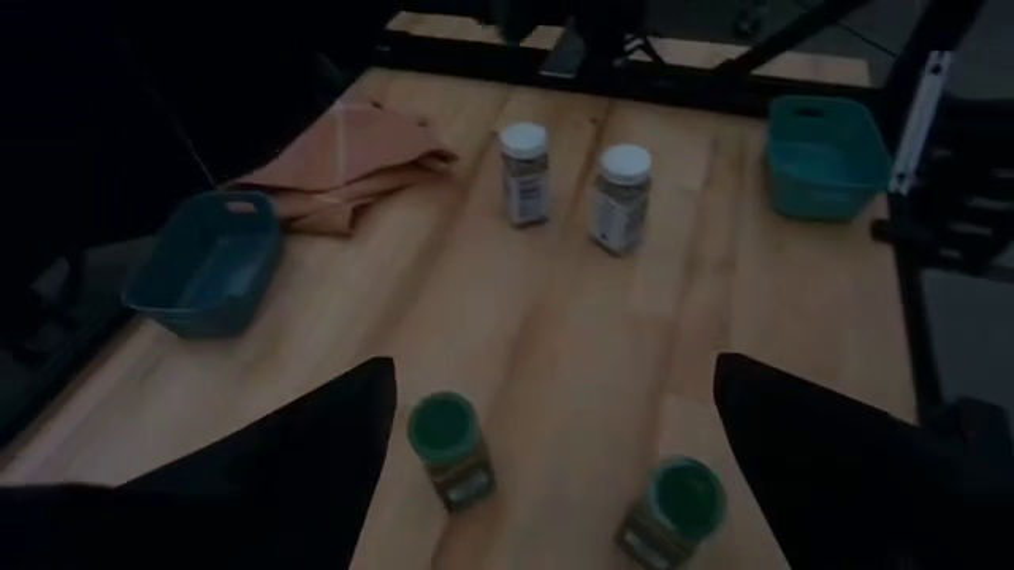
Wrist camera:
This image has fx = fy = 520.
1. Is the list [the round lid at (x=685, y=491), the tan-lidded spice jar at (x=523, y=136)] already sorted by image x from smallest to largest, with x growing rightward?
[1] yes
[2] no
2
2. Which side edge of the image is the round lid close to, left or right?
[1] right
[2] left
1
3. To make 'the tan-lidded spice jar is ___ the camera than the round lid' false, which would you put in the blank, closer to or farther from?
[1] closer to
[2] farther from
1
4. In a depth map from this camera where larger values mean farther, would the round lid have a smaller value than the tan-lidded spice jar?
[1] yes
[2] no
1
